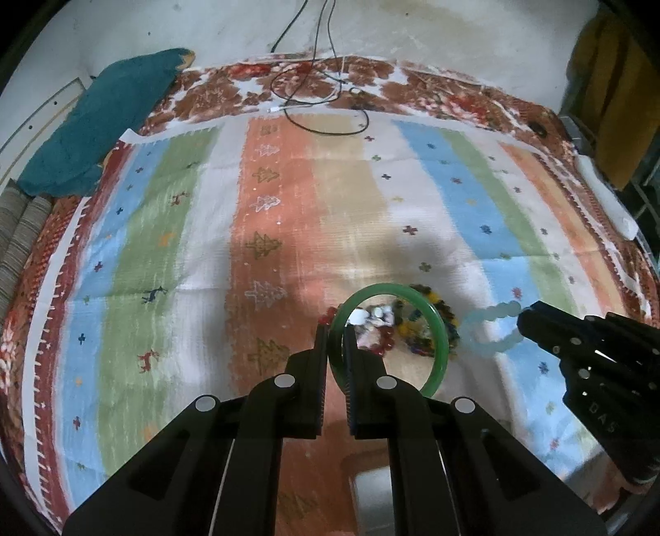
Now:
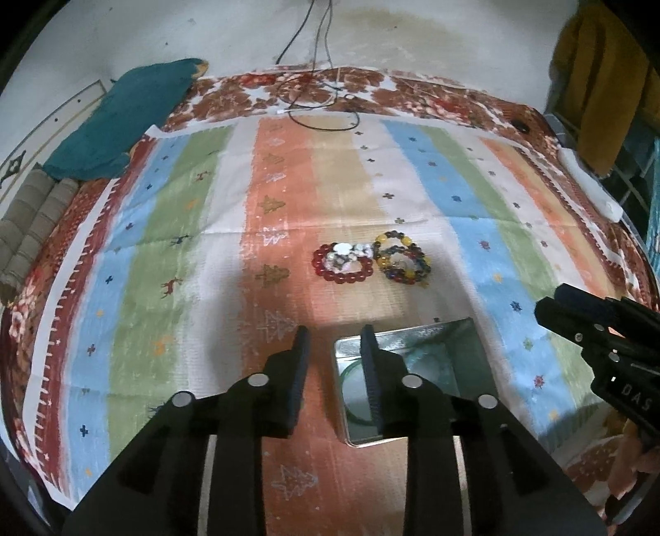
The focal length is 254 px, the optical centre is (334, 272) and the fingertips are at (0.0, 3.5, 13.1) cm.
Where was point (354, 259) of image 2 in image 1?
[371, 329]
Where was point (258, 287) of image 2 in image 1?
[252, 373]
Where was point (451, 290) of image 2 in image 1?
[481, 361]
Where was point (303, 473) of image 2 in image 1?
out of view
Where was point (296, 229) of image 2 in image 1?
[295, 284]
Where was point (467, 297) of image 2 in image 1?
[497, 367]
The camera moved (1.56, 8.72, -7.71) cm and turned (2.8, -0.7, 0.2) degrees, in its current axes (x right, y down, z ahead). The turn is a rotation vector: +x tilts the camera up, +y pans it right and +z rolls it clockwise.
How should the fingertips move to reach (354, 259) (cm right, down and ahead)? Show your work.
In image 1: (371, 329)
Lens distortion: small
Corrected for the turn = (371, 329) rotated by (-2.8, 0.7, -0.2) degrees = (375, 342)
Disparity in y = 342 - 259 = 83 px
Pixels from centre = 342 - 272 = 70 px
Depth = (focal length × move down - pixels from centre × move ahead) / disparity = (254 × 8.72 - 70 × (-7.71)) / 83 = (2214.88 - (-539.7)) / 83 = 2754.58 / 83 = 33.2 cm
Right of the camera = (x - centre x) × depth / focal length = (354 - 334) × 33.2 / 254 = 2.6 cm
Down from the camera = (y - centre y) × depth / focal length = (259 - 272) × 33.2 / 254 = -1.7 cm
Offset = (right, down, depth) - fingertips = (2.6, -1.7, 33.2) - (0.0, 3.5, 13.1) = (2.6, -5.2, 20.1) cm
Between the fingers? no
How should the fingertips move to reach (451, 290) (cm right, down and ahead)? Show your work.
In image 1: (481, 361)
Lens distortion: too large to triangulate
Estimated depth ≈ 31.2 cm
Right of the camera ≈ 15.5 cm
Down from the camera ≈ 2.5 cm
Offset = (right, down, depth) - fingertips = (15.5, 2.5, 31.2) - (0.0, 3.5, 13.1) = (15.5, -1.0, 18.1) cm
Between the fingers? no
